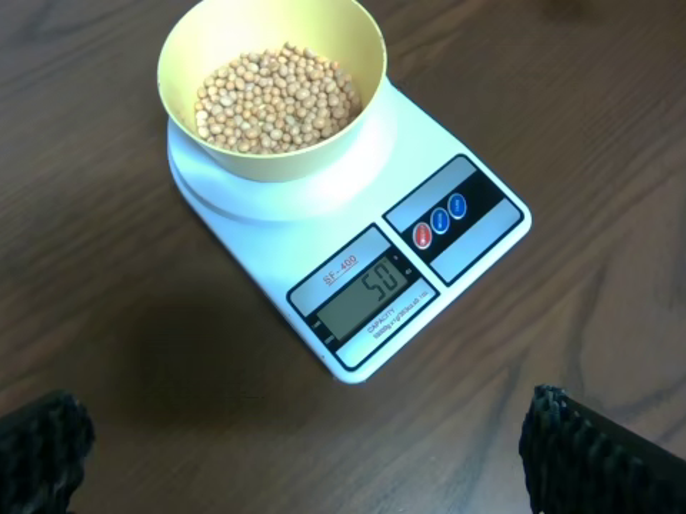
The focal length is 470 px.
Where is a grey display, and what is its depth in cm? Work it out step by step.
Location: (380, 283)
Edges: (329, 328), (396, 268)
Apparent size = sqrt((396 - 329)**2 + (328 - 268)**2) = 90 px
True size ~ 5.1 cm
Depth = focal length * true size / apparent size = 470 * 5.1 / 90 = 26.6 cm
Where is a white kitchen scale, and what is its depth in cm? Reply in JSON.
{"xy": [365, 240], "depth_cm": 26.5}
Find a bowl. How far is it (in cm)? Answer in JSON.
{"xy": [227, 27], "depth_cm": 27.2}
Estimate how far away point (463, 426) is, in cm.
24.4
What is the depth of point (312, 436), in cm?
24.6
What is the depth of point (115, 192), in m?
0.309
